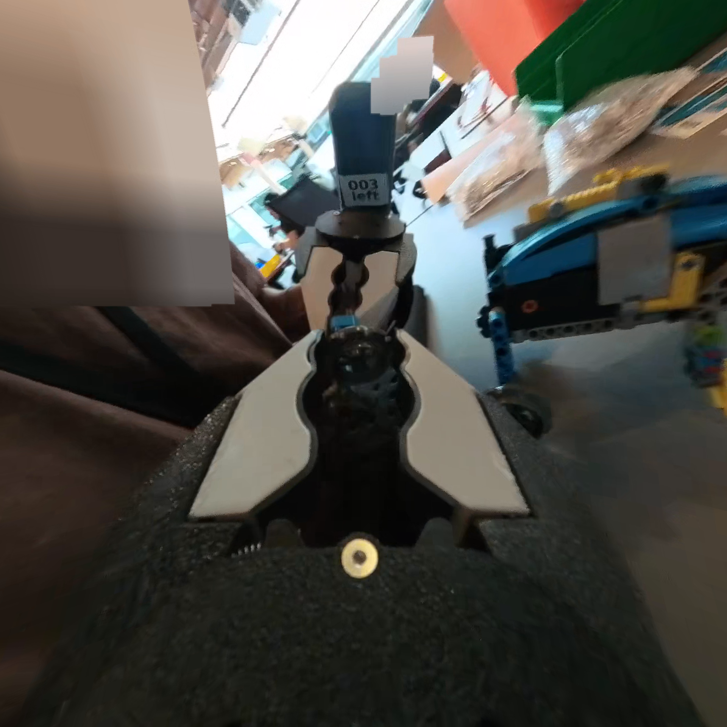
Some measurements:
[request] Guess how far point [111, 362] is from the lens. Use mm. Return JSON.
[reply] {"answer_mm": 214}
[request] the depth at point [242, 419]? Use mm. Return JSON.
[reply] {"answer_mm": 84}
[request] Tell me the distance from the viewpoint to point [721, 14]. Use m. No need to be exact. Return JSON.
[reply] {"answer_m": 0.33}
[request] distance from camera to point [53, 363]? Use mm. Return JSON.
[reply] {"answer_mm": 189}
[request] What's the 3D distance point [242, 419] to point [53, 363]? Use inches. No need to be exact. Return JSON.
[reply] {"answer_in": 8}
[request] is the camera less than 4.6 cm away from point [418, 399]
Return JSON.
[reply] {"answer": false}
